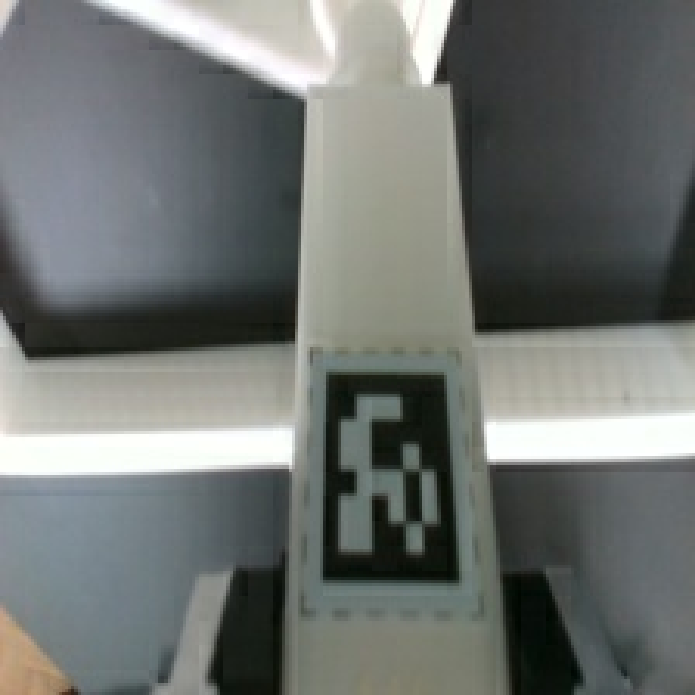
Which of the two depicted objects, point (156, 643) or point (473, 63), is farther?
point (156, 643)

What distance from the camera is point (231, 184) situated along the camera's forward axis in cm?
21.7

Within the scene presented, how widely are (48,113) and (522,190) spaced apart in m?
0.201

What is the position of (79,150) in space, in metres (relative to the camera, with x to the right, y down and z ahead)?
(-0.118, -0.047, 0.213)

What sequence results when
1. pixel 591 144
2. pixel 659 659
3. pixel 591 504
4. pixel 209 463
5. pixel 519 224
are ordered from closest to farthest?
pixel 591 144
pixel 519 224
pixel 209 463
pixel 591 504
pixel 659 659

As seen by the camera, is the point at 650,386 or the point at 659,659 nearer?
the point at 650,386

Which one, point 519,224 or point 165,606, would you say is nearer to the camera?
point 519,224

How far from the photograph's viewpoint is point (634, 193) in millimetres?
209

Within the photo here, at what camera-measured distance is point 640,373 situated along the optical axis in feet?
0.761

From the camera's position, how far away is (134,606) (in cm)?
43.6

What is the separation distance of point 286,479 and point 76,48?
188 mm

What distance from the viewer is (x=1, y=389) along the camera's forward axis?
26.4 cm

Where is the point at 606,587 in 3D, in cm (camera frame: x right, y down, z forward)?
(19.3, 10.5, 37.5)

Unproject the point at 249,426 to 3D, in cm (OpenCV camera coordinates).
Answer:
(-5.2, 2.4, 24.7)

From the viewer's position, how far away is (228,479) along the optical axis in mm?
329

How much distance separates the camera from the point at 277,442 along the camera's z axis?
25.0 centimetres

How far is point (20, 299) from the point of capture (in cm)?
25.8

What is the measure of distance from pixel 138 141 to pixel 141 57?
2.5 cm

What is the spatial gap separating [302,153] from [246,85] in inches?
1.08

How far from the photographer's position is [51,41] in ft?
0.624

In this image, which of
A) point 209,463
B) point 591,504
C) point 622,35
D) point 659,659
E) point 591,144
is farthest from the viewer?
point 659,659

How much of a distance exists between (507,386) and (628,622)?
9.79 inches

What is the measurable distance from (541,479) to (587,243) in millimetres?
115
